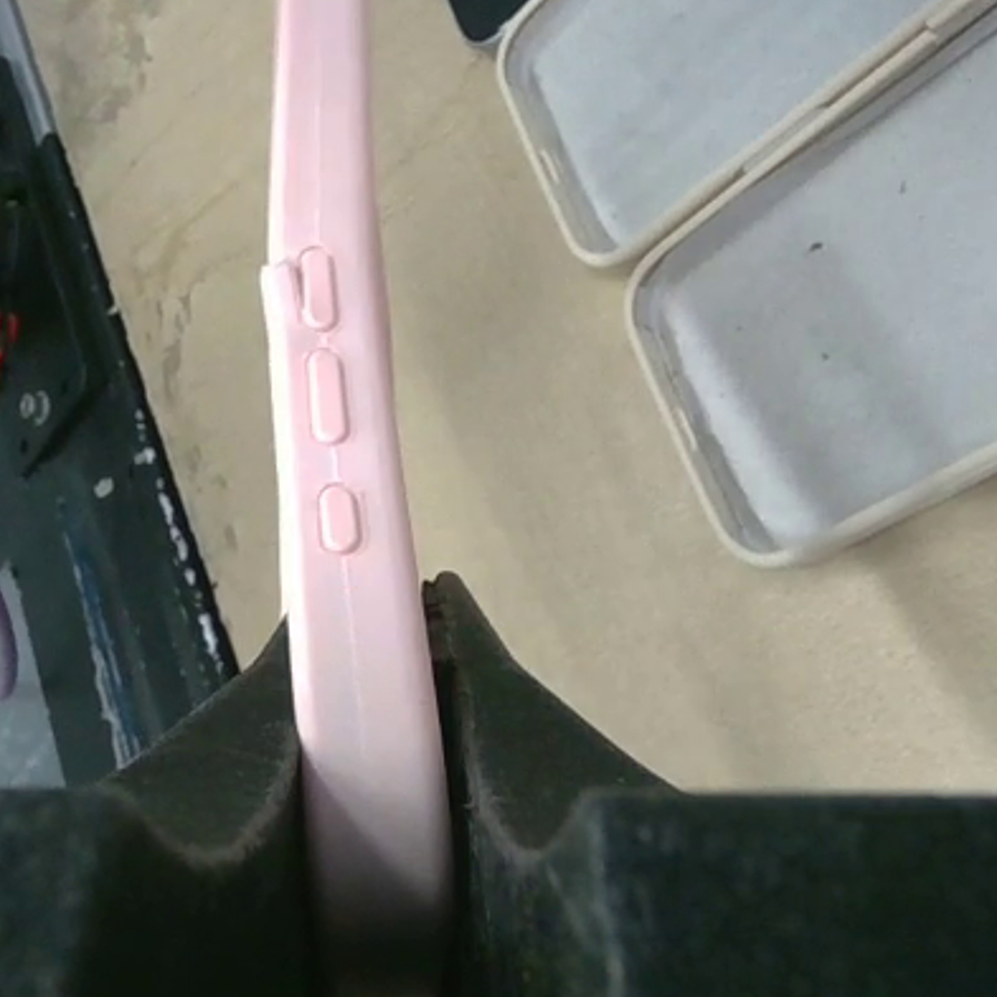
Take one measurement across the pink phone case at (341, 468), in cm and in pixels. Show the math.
Physical size ≈ 1.1 cm
Opposite edges: (280, 474), (398, 463)
Size in the image = √((398 - 280)² + (474 - 463)²) = 119 px
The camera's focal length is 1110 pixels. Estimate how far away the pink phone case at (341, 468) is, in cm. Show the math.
Depth = focal length × physical size / size in the image = 1110 × 1.1 / 119 = 10.3 cm
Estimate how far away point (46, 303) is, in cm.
44.7
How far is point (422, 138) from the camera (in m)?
0.311
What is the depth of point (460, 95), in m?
0.301
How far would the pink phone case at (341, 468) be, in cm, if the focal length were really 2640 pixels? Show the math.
Depth = focal length × physical size / size in the image = 2640 × 1.1 / 119 = 24.4 cm
